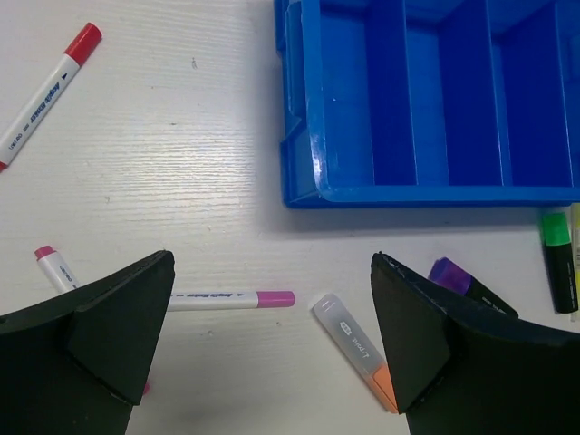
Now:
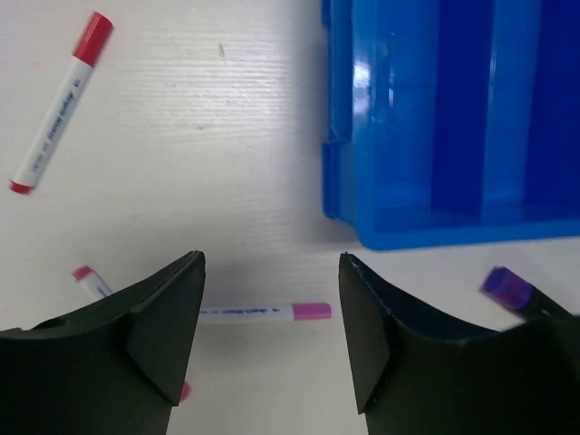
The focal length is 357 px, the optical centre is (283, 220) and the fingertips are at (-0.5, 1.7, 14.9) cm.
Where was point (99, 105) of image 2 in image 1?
[82, 97]
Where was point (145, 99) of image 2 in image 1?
[124, 97]
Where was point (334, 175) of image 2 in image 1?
[292, 164]
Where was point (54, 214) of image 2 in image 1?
[25, 192]
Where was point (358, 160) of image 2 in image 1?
[311, 123]
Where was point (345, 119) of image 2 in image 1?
[300, 99]
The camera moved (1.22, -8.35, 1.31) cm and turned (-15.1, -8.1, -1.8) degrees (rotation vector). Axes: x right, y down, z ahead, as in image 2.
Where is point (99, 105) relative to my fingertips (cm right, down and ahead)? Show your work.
Same point in image 1: (82, 97)
Lens distortion: small
Corrected for the turn = (82, 97) rotated by (15.1, 8.1, 1.8) degrees = (128, -14)
Disparity in y = -14 - 105 = -119 px
Pixels from centre = -14 - 220 = -234 px
Depth = (focal length * move down - pixels from centre * move ahead) / disparity = (357 * (-8.35) - (-234) * 1.31) / (-119) = (-2980.95 - (-306.54)) / (-119) = -2674.41 / (-119) = 22.5 cm
Right of the camera ≈ -11.8 cm
Down from the camera ≈ -7.3 cm
From the fingertips = (right, down, depth) - fingertips = (-11.8, -7.3, 22.5) - (-0.5, 1.7, 14.9) = (-11.3, -9.0, 7.6) cm
Would the fingertips close on that exact spot? no
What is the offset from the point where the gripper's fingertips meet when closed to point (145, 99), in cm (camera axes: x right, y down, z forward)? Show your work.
Same point in image 1: (124, 97)
Lens distortion: small
Corrected for the turn = (124, 97) rotated by (15.1, 8.1, 1.8) degrees = (170, -16)
Disparity in y = -16 - 99 = -115 px
Pixels from centre = -16 - 220 = -236 px
Depth = (focal length * move down - pixels from centre * move ahead) / disparity = (357 * (-8.35) - (-236) * 1.31) / (-115) = (-2980.95 - (-309.16)) / (-115) = -2671.79 / (-115) = 23.2 cm
Right of the camera = (x - centre x) * depth / focal length = (145 - 283) * 23.2 / 357 = -9.0 cm
Down from the camera = (y - centre y) * depth / focal length = (99 - 220) * 23.2 / 357 = -7.9 cm
From the fingertips = (right, down, depth) - fingertips = (-9.0, -7.9, 23.2) - (-0.5, 1.7, 14.9) = (-8.5, -9.6, 8.3) cm
Would the fingertips close on that exact spot? no
